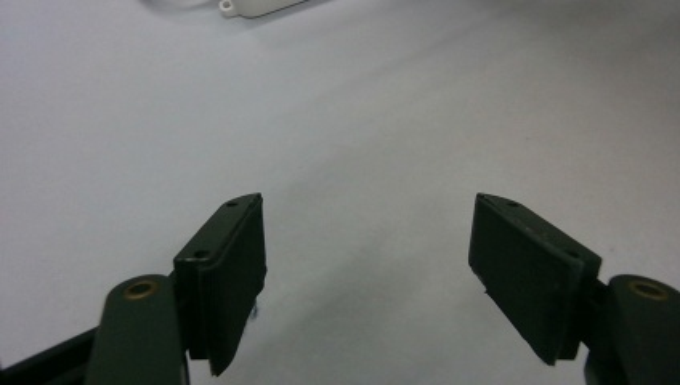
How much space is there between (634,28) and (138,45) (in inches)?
11.40

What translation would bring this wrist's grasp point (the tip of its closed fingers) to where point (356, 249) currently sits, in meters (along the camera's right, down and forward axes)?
(-0.003, 0.016, 0.028)

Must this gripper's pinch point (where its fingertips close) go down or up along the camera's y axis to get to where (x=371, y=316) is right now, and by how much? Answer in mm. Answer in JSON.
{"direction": "down", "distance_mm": 39}

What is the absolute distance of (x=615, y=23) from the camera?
19.3 cm

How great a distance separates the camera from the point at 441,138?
165 millimetres

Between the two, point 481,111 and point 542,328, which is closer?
point 542,328

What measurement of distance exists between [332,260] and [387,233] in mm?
25

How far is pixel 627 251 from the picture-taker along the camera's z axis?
0.433 ft

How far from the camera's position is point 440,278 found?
0.438ft

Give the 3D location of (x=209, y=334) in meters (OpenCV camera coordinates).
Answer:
(-0.025, 0.027, 0.067)

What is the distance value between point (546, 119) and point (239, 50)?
6.76 inches

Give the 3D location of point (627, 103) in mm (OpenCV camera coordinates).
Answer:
(138, -43, 165)

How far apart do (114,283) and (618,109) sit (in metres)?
0.239

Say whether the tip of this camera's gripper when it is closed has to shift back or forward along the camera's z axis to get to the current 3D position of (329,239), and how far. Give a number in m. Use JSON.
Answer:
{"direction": "forward", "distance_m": 0.031}

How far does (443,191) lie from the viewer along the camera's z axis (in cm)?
15.1

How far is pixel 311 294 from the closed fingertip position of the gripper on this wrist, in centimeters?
4.3

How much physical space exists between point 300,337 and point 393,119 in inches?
4.27

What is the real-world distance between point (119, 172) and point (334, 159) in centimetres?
10.6

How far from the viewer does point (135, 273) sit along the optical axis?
144mm

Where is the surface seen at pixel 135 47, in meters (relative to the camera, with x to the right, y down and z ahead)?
(-0.129, -0.092, 0.218)

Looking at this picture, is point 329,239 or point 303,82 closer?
point 329,239

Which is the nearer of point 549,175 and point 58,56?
point 549,175

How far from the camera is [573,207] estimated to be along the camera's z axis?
14.2cm

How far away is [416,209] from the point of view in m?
0.148

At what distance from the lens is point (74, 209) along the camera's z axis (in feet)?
0.532

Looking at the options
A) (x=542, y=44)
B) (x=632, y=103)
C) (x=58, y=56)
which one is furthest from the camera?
(x=58, y=56)

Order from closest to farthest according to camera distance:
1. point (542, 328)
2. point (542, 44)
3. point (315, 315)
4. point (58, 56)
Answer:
point (542, 328), point (315, 315), point (542, 44), point (58, 56)
